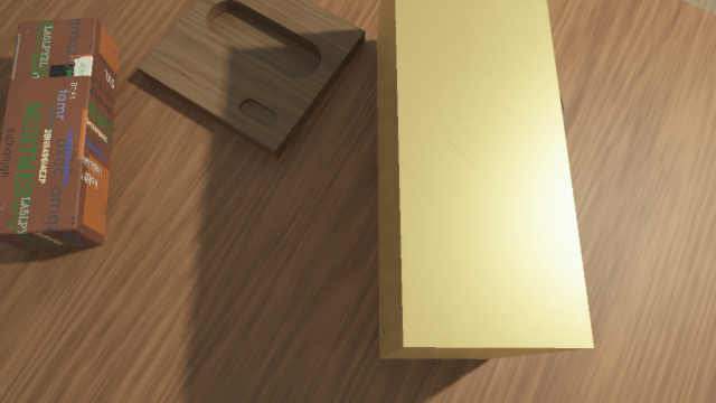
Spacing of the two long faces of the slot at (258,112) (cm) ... 1.1
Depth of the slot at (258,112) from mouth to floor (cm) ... 0.3
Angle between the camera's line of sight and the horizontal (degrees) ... 71
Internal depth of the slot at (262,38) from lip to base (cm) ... 1.1
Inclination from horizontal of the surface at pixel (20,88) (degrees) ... 0
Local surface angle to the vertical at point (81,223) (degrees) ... 2
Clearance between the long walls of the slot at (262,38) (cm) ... 2.9
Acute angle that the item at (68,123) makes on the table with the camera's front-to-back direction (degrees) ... 8
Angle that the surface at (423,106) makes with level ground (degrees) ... 0
